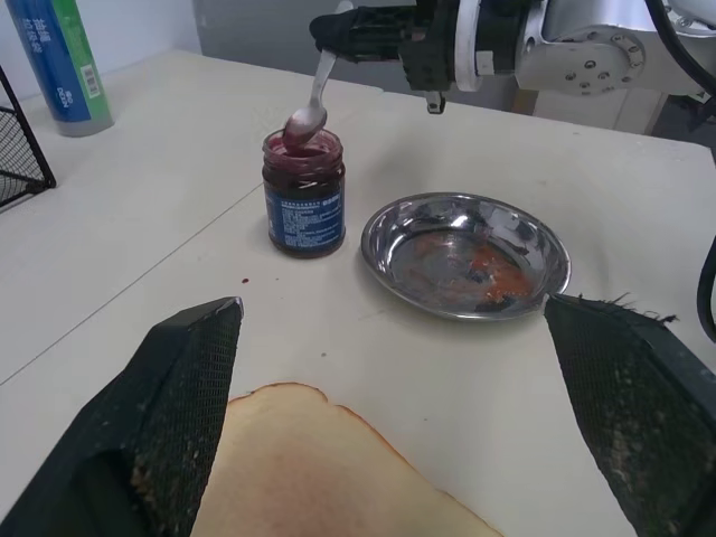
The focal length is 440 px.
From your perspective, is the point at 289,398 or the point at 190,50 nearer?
the point at 289,398

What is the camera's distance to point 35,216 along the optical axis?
0.364 metres

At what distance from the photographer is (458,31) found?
24.6cm

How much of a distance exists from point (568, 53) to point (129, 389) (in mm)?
265

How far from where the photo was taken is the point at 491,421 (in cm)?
22.4

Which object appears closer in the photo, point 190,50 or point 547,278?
point 547,278

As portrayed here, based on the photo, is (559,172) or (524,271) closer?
(524,271)

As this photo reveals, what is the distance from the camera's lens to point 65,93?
1.477ft

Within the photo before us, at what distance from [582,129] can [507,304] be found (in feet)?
1.137

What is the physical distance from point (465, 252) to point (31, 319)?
0.963 feet

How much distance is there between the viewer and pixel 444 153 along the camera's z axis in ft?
1.502

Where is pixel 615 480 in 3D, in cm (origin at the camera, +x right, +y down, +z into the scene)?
(4.5, 3.6, 7.6)

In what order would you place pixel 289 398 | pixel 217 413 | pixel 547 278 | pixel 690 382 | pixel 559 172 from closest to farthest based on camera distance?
pixel 690 382 < pixel 217 413 < pixel 289 398 < pixel 547 278 < pixel 559 172

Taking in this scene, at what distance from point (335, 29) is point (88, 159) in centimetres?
30.5

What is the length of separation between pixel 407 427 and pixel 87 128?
0.475m

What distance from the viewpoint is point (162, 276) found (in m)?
0.307

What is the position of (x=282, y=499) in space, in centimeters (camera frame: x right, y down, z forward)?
(-3.1, 9.5, 18.4)

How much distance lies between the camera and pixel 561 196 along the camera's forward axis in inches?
15.61

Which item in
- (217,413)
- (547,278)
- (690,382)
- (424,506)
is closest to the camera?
(690,382)

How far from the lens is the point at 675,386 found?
6.2 cm

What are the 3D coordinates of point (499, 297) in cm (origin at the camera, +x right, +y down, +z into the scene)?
(9.5, 1.5, 29.2)

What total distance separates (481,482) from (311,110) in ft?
0.772

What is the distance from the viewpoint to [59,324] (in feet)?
0.890
